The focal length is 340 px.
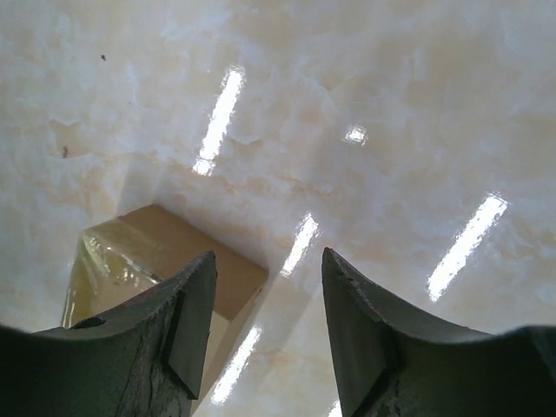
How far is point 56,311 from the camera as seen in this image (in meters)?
0.318

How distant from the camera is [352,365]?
0.295ft

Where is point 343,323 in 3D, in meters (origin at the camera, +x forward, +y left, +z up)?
(0.101, -0.019, -0.033)

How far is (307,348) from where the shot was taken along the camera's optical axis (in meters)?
0.239

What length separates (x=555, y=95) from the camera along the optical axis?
16.0cm

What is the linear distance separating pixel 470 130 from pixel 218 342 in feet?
0.570

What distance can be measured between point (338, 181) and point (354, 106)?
4.3cm

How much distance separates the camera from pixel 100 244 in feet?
0.640

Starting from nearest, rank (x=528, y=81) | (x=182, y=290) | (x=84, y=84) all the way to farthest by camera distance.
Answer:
(x=182, y=290)
(x=528, y=81)
(x=84, y=84)

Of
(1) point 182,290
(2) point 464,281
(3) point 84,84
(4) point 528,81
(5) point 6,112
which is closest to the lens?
(1) point 182,290

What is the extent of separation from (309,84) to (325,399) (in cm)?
21.5

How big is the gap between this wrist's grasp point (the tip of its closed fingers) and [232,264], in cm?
8.0

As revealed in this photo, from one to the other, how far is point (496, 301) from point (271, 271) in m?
0.135

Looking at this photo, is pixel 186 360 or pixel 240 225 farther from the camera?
pixel 240 225

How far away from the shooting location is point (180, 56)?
8.52 inches

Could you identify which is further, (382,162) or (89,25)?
(89,25)

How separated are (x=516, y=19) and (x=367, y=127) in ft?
0.269

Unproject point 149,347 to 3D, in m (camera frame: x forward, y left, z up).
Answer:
(0.070, 0.027, -0.028)

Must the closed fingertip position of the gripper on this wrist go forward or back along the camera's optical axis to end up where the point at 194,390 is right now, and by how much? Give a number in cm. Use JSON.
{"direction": "back", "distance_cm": 4.3}

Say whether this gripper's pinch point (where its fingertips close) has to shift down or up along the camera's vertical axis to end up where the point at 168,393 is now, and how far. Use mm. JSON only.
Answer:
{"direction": "down", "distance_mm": 24}

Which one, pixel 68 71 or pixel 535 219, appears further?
pixel 68 71

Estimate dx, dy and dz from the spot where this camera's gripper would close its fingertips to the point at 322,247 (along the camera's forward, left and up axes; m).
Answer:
(0.068, -0.032, -0.003)

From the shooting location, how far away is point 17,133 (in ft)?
0.913

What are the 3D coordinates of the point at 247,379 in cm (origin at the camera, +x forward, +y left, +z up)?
(26.3, 2.4, -13.0)

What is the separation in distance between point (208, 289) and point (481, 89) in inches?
6.40

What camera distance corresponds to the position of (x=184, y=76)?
0.718 feet

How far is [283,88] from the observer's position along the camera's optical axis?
201 millimetres
